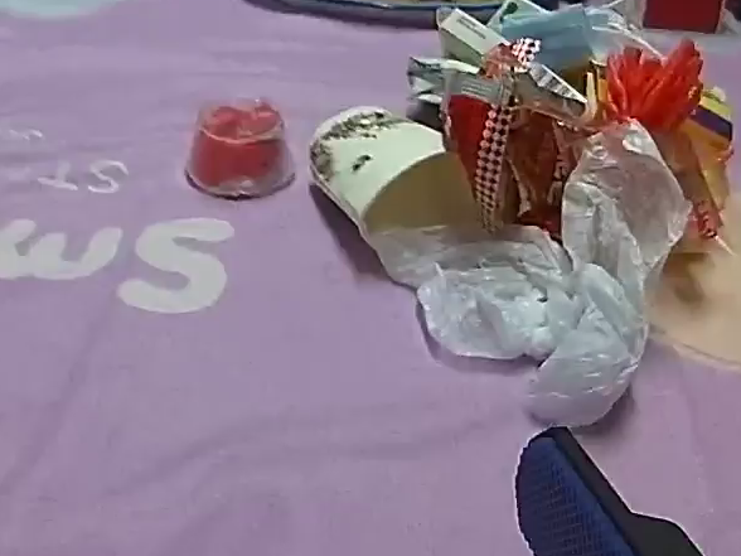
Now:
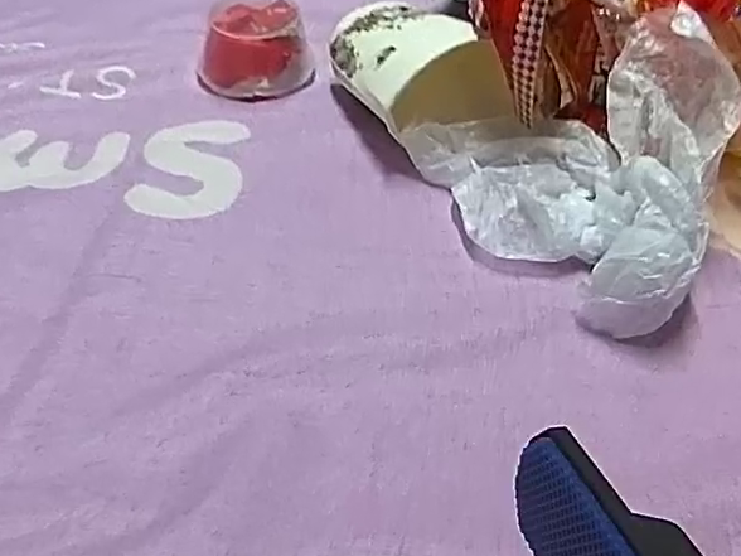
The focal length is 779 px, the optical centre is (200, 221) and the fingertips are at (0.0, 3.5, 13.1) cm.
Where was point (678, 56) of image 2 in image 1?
[629, 169]
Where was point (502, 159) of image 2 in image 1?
[464, 262]
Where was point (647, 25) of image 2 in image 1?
[602, 139]
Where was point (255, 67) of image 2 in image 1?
[239, 167]
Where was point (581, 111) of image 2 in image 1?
[539, 216]
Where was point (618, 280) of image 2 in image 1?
[562, 377]
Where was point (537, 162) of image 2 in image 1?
[496, 265]
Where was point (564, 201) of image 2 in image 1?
[518, 303]
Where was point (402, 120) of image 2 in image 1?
[373, 225]
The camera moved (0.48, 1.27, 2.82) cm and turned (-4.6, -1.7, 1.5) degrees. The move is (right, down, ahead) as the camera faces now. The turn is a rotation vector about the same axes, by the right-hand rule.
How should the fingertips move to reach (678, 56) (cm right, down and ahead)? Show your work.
Match in image 1: (629, 169)
Lens distortion: too large to triangulate
Estimated depth ≈ 23.4 cm
Right of the camera ≈ 16.9 cm
Down from the camera ≈ -5.8 cm
From the fingertips = (right, down, depth) − fingertips = (16.9, -5.8, 23.4) − (0.0, 3.5, 13.1) = (16.9, -9.3, 10.3) cm
Between the fingers? no
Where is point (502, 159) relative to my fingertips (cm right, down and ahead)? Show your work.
Match in image 1: (464, 262)
Lens distortion: too large to triangulate
Estimated depth ≈ 27.7 cm
Right of the camera ≈ 11.3 cm
Down from the camera ≈ -2.3 cm
From the fingertips = (right, down, depth) − fingertips = (11.3, -2.3, 27.7) − (0.0, 3.5, 13.1) = (11.3, -5.8, 14.6) cm
Between the fingers? no
